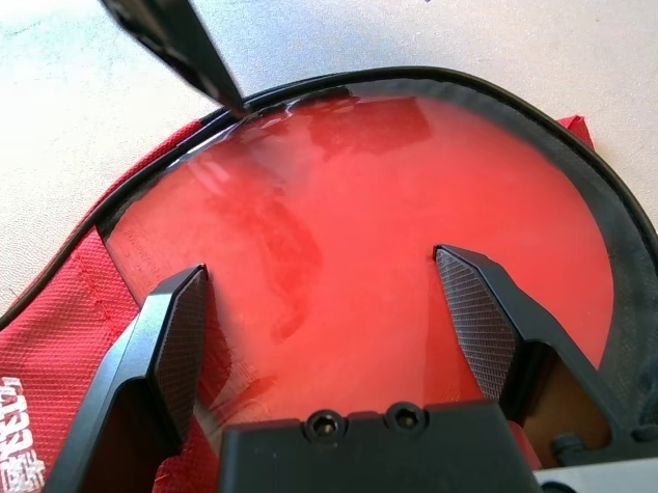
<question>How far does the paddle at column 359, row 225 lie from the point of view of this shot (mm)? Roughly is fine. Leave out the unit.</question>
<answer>148</answer>
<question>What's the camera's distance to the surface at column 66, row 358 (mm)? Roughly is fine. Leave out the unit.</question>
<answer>119</answer>
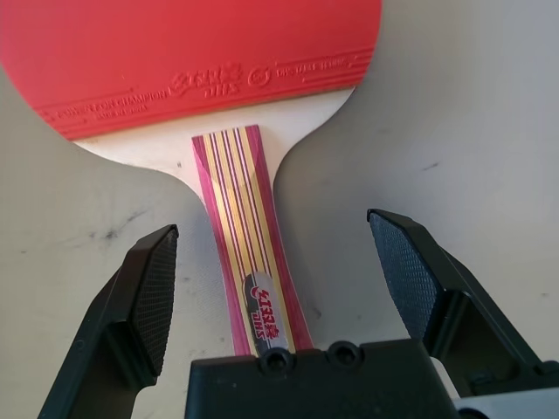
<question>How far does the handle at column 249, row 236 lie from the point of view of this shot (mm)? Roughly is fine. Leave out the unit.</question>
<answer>134</answer>
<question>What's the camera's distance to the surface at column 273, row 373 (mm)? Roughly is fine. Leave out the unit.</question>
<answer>62</answer>
